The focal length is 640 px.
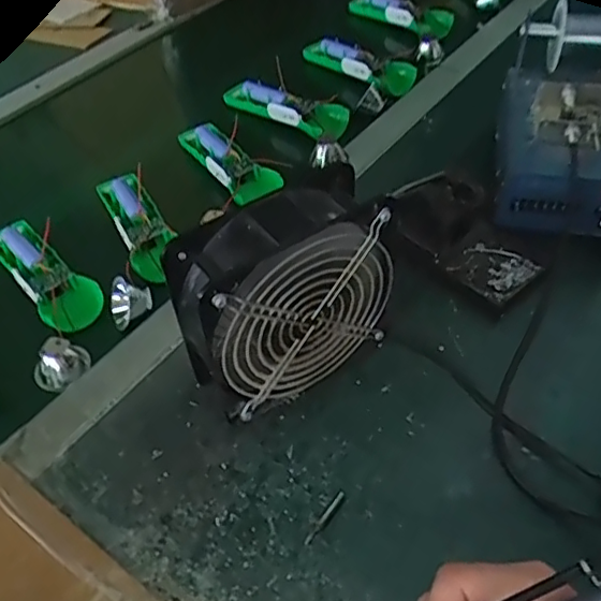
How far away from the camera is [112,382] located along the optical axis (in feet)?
1.565

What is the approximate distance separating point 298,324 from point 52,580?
21.4 centimetres

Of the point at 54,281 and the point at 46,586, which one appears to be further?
the point at 54,281

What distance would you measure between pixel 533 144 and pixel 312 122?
210 mm

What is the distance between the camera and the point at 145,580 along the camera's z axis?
1.273 ft

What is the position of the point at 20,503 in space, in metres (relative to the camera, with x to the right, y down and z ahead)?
(-0.180, 0.131, 0.414)

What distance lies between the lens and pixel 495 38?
0.518 metres

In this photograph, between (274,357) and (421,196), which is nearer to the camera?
(274,357)

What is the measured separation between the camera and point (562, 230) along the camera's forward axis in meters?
0.513

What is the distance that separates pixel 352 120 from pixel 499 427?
0.318m

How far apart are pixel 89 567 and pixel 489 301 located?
0.335 meters

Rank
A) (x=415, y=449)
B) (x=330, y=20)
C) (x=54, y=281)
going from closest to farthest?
1. (x=415, y=449)
2. (x=54, y=281)
3. (x=330, y=20)

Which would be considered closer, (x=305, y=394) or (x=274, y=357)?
(x=274, y=357)

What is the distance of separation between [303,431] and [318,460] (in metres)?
0.024

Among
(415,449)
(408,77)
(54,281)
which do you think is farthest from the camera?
(408,77)

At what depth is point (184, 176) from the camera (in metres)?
0.605

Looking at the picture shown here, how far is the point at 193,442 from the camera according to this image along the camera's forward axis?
0.448 m

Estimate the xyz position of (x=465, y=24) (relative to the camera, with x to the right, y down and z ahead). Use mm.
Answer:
(151, -253, 588)

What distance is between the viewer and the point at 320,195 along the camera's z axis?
405 millimetres

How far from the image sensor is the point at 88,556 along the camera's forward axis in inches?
15.47

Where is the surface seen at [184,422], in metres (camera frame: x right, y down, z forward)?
(-0.083, 0.087, 0.457)

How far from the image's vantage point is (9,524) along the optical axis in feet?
1.330

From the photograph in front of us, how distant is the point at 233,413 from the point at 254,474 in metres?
0.043
